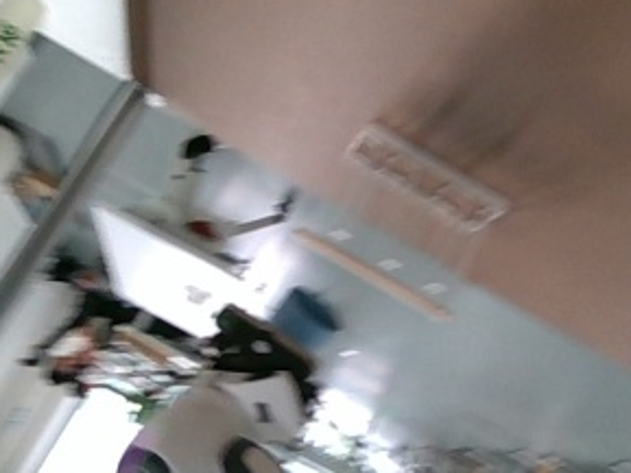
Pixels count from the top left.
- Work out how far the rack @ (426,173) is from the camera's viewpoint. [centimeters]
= 122.1
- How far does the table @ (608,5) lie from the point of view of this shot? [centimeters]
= 74.4
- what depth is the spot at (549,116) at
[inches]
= 37.2
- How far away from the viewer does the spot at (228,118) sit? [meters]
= 1.431
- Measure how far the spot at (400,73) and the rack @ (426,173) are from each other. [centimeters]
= 22.9
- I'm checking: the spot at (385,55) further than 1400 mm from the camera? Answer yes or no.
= no
